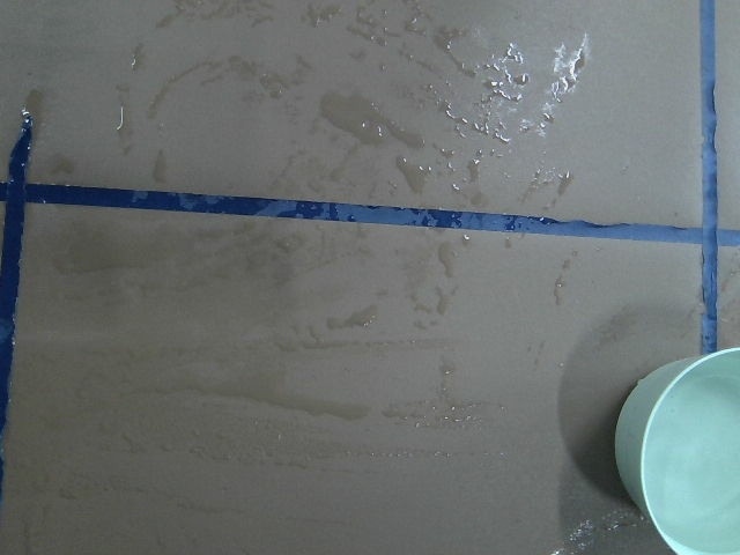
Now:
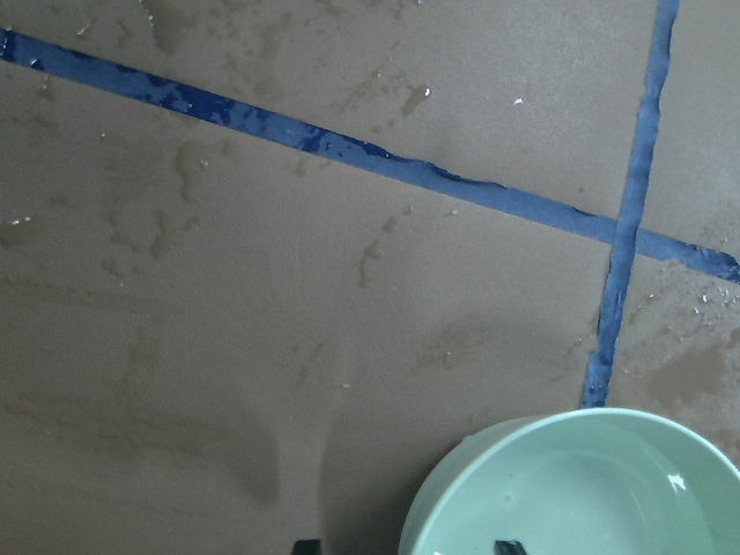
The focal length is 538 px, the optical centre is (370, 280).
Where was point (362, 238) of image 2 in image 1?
[551, 275]
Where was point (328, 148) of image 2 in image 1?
[520, 226]
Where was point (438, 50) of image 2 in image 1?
[571, 148]
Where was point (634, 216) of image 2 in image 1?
[712, 222]
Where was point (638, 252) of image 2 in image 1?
[719, 245]
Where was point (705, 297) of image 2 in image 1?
out of view
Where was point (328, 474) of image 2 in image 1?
[563, 417]
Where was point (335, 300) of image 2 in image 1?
[544, 315]
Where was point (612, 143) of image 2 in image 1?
[689, 179]
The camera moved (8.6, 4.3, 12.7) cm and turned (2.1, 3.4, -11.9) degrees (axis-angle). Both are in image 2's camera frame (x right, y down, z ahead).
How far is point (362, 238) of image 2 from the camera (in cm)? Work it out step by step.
Match in image 1: (551, 275)
Lens distortion: small
Without the rotation = (551, 275) rotated by (-2.1, -3.4, 11.9) degrees = (512, 328)
Parallax in x = 512 - 362 = 150 px
Pixels from centre = 512 - 370 = 142 px
Depth = (focal length · move right - pixels from centre · move ahead) / parallax = (538 · 8.6 - 142 · 12.7) / 150 = (4626.8 - 1803.4) / 150 = 2823.4 / 150 = 18.8 cm
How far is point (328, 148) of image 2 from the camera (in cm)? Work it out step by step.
Match in image 1: (520, 226)
Lens distortion: small
Without the rotation = (520, 226) rotated by (-2.1, -3.4, 11.9) degrees = (492, 275)
Parallax in x = 492 - 328 = 164 px
Pixels from centre = 492 - 370 = 122 px
Depth = (focal length · move right - pixels from centre · move ahead) / parallax = (538 · 8.6 - 122 · 12.7) / 164 = (4626.8 - 1549.4) / 164 = 3077.4 / 164 = 18.8 cm
